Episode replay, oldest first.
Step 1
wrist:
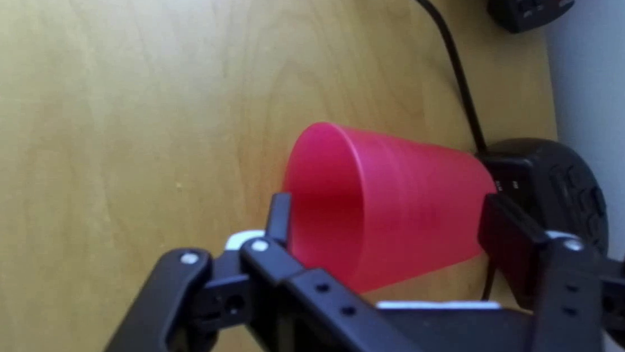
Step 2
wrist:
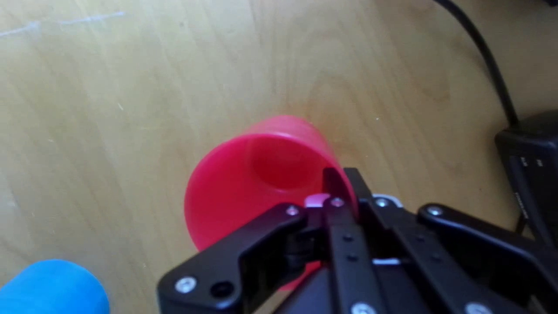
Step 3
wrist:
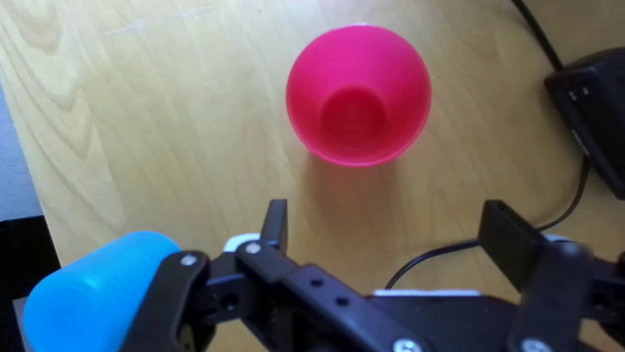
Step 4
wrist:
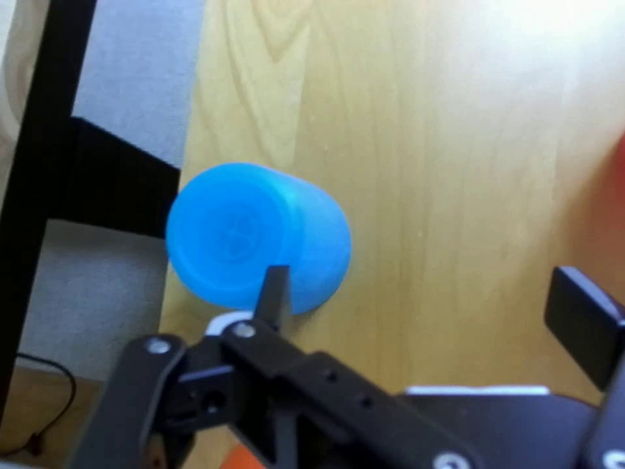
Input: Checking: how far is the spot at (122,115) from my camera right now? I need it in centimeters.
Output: 115.9
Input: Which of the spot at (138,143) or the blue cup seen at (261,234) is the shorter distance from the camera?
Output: blue cup seen at (261,234)
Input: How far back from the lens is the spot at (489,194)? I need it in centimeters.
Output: 24.8
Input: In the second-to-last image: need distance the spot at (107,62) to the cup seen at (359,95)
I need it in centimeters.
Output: 20.0
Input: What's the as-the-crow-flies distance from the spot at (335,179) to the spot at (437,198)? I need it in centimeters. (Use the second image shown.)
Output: 11.3
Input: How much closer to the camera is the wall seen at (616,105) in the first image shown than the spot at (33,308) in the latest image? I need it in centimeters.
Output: 88.4
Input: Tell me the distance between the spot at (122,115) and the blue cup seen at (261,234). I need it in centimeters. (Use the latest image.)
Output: 110.8
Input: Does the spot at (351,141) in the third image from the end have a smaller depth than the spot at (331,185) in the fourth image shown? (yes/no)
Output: yes
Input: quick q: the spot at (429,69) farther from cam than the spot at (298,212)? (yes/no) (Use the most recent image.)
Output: yes
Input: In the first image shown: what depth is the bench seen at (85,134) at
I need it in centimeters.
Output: 18.1
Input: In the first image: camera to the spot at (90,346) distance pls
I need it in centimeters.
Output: 18.4
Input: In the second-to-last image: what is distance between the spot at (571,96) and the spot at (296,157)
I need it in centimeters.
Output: 19.3
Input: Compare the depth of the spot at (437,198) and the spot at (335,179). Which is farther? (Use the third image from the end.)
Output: spot at (437,198)
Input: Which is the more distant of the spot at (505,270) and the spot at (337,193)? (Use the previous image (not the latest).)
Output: spot at (337,193)
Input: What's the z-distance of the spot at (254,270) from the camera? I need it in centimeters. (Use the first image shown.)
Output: 10.9
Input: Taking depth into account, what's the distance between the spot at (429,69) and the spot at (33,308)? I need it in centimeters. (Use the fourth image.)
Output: 117.8
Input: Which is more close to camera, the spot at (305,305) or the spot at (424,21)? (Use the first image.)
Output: spot at (305,305)
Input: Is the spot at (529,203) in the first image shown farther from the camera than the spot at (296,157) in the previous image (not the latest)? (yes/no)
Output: no
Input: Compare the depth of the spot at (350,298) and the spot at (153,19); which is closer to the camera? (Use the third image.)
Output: spot at (350,298)
